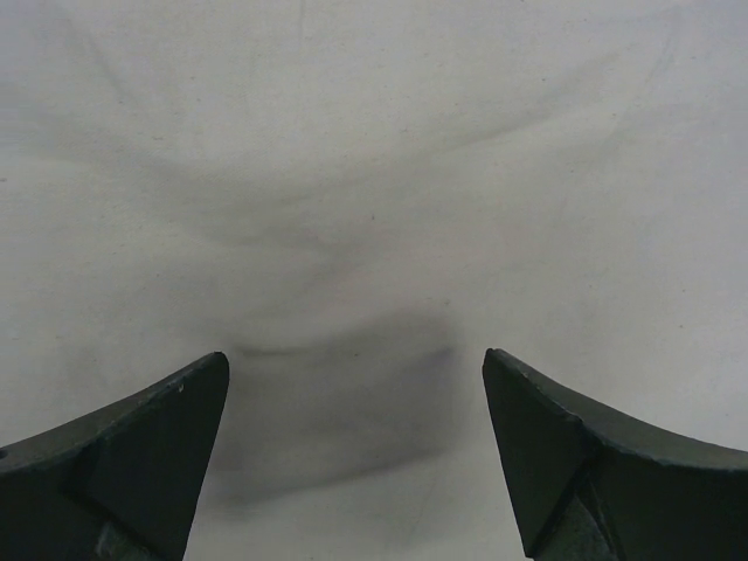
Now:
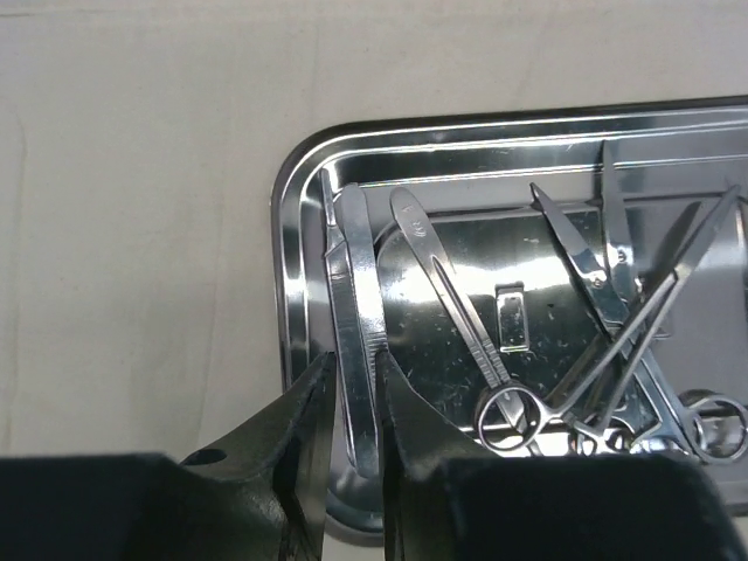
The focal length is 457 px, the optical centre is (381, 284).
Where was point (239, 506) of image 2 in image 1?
on the gripper
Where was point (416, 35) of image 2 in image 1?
out of view
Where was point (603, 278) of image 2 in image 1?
out of view
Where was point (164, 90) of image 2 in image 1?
out of view
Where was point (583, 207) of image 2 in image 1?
out of view
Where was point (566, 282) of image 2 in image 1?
out of view
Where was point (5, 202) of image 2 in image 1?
out of view
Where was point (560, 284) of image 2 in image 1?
out of view
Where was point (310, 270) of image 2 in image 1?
out of view
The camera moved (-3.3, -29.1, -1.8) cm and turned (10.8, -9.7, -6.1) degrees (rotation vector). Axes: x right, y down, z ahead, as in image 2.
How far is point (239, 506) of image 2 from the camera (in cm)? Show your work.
Same point in image 1: it moves with the camera, so can't triangulate
Depth ~ 4.6 cm
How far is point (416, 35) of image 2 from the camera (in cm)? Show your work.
Same point in image 1: out of view, so can't triangulate
Depth ~ 19.1 cm
